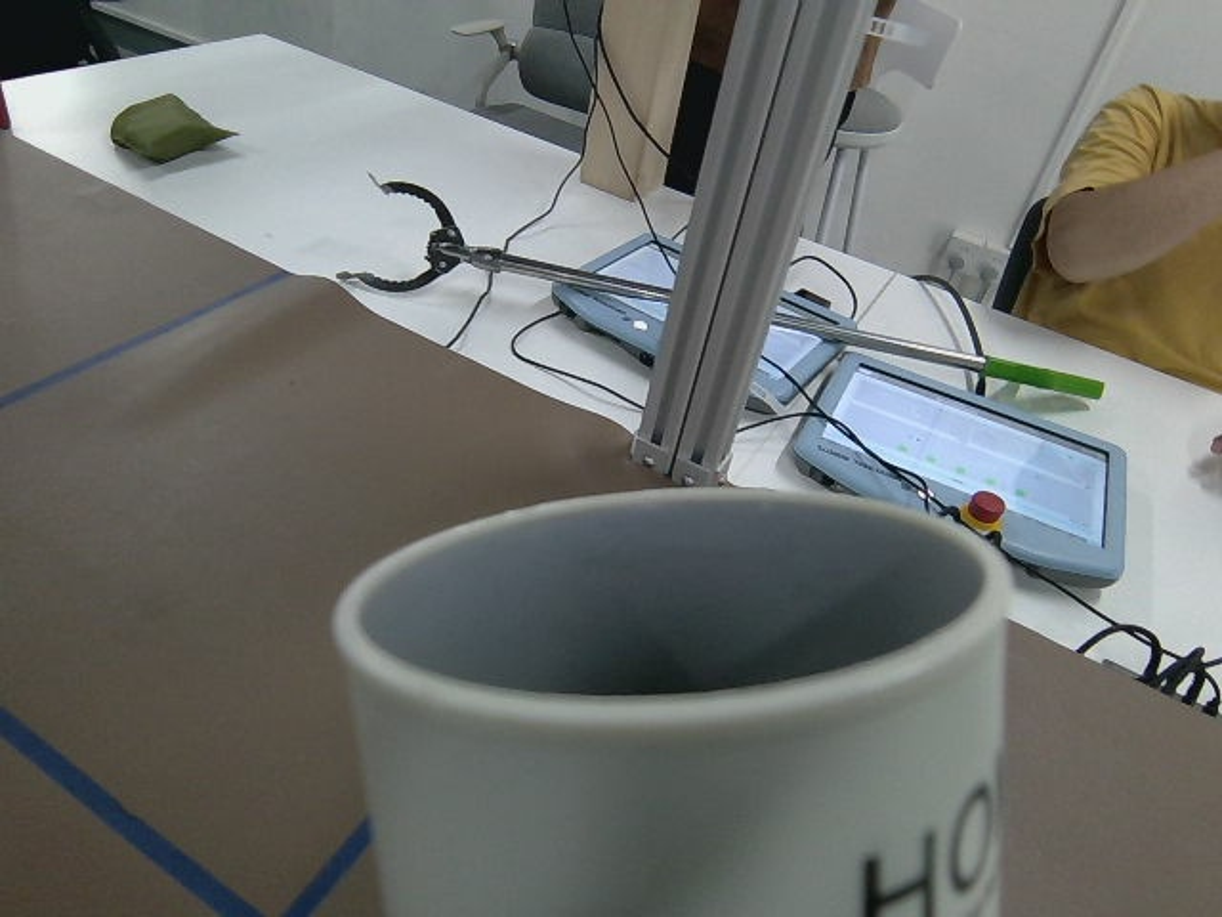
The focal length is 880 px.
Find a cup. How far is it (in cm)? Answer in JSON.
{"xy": [652, 702], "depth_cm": 8.4}
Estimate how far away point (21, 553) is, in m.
0.51
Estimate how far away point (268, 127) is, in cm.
125.9
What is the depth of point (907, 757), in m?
0.09
